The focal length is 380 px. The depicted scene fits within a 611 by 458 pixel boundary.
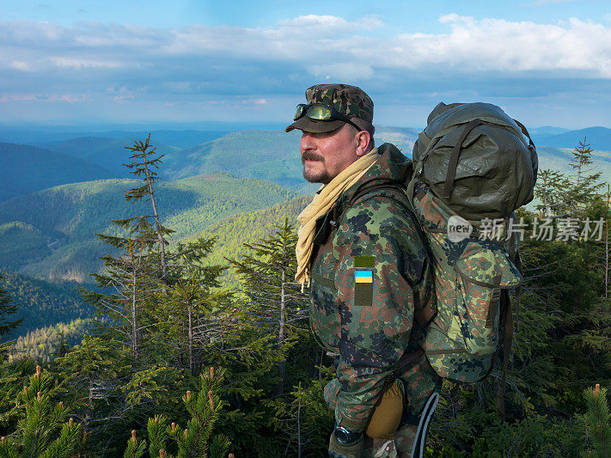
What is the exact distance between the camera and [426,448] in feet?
25.7

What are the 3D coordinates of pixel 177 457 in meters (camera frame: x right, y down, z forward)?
(-0.99, 1.76, 2.88)

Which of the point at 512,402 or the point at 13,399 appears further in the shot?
the point at 512,402

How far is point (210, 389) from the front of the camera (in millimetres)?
3102

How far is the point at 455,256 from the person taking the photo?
2.77 meters

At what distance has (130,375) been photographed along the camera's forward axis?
843 centimetres

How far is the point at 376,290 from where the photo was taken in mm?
2657

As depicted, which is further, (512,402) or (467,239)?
(512,402)

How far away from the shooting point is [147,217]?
1709 cm

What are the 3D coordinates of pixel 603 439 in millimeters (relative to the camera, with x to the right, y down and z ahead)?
(2377, 1681, 3101)

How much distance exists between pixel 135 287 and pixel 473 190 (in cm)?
1052

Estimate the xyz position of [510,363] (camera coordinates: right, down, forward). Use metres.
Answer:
(6.38, 4.20, 12.01)

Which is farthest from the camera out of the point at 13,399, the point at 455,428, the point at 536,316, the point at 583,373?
the point at 583,373

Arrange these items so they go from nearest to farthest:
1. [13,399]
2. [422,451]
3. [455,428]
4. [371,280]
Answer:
1. [371,280]
2. [422,451]
3. [13,399]
4. [455,428]

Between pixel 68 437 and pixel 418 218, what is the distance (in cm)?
288

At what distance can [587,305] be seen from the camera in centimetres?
1397

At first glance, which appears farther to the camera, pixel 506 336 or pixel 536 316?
pixel 536 316

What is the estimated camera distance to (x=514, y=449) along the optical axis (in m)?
7.69

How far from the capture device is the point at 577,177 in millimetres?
33183

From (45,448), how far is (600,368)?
1791cm

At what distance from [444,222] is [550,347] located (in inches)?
575

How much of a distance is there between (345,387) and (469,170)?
1759 millimetres

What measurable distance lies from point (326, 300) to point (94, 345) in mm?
5922
